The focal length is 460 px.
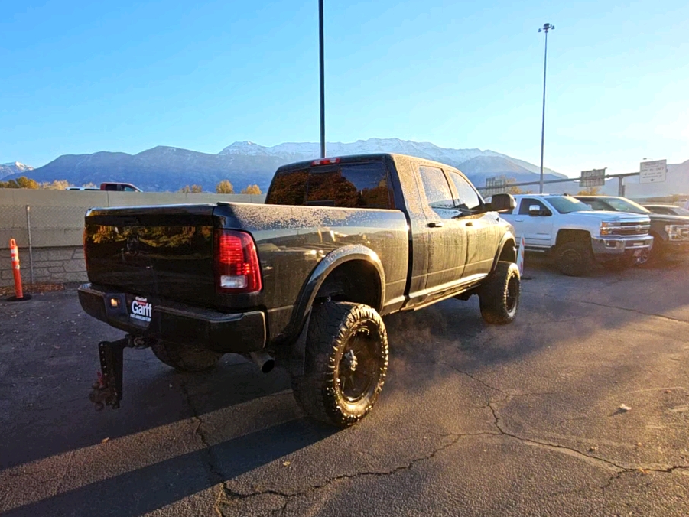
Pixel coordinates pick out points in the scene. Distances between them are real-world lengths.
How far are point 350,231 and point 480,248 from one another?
2676 mm

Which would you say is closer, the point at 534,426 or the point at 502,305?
the point at 534,426

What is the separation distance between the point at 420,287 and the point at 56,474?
10.6ft

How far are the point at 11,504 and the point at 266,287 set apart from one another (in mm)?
1798

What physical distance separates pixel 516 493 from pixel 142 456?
2213 millimetres

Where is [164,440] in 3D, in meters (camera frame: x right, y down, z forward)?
(-1.24, 1.24, 3.01)

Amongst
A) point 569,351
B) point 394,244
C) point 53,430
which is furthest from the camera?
point 569,351

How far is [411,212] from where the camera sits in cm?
424

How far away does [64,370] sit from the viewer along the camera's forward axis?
4.30 metres

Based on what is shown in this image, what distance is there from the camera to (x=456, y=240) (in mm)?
4964

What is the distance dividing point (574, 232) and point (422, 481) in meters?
9.44

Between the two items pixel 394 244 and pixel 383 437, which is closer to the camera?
pixel 383 437

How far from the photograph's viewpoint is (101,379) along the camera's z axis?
3.05m

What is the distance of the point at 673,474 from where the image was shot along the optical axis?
284cm

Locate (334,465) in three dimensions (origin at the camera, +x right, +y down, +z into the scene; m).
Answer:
(-0.07, 1.26, 2.81)

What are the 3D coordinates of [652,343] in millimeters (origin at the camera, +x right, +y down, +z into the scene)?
(3390, 950, 5512)

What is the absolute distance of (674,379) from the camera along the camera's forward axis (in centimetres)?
438

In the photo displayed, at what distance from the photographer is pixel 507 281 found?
6.21 metres

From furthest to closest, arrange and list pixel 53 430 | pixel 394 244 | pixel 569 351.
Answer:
pixel 569 351
pixel 394 244
pixel 53 430

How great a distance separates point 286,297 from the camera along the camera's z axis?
9.57 ft

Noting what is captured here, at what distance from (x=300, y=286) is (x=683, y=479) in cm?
244

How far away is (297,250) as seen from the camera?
2.94 meters
